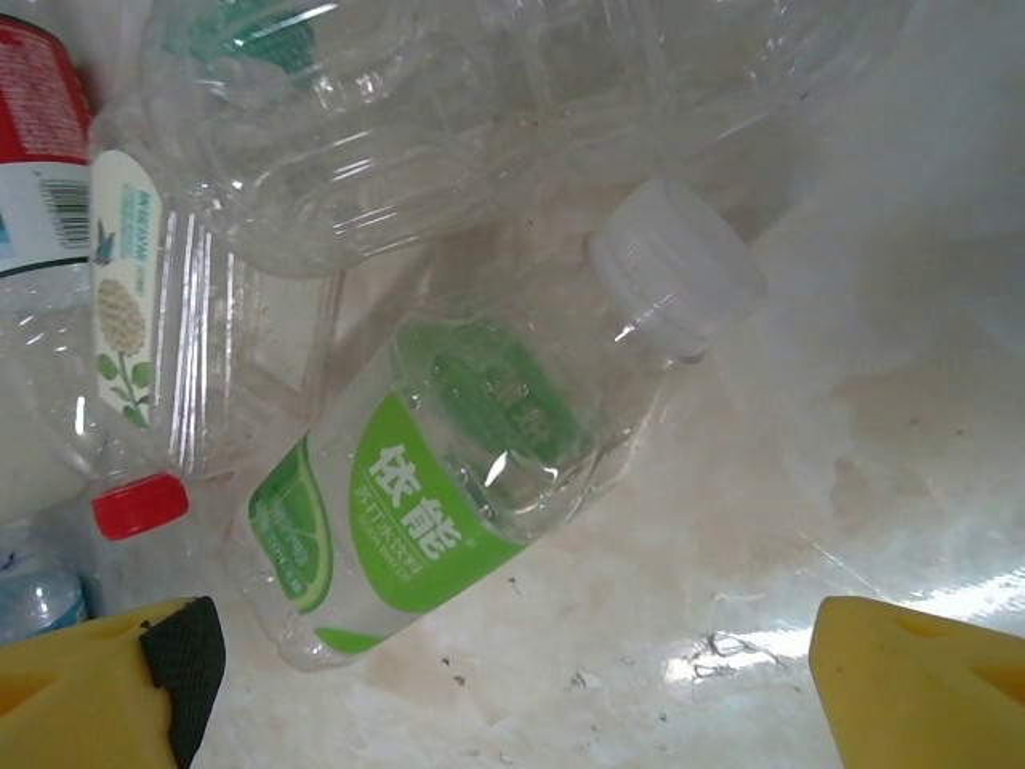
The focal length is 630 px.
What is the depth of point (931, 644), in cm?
7.4
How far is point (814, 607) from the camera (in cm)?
15.3
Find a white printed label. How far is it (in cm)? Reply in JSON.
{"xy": [125, 201], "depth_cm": 16.0}
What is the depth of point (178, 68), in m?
0.154
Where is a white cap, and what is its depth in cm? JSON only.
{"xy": [678, 271], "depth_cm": 10.8}
